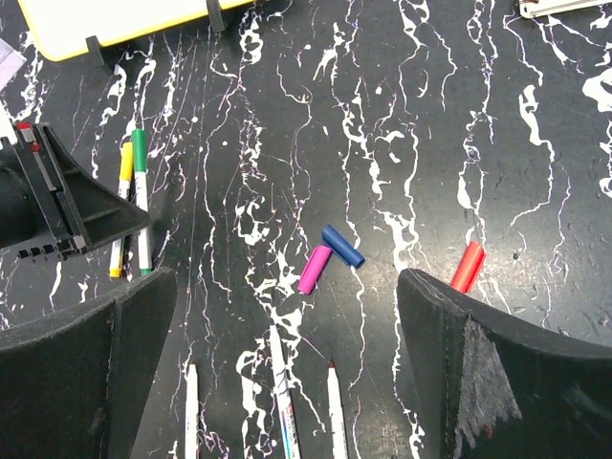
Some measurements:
Say left or right: where is the gripper relative to the magenta plastic cap located at (321,252) in the picture?
Answer: Left
Is the gripper's fingertip position past the blue plastic cap located at (338,244) after moving 200 mm forward?
Answer: Yes
Quick check: is the hand left or right of the blue plastic cap located at (338,244) in the frame?
Answer: Left
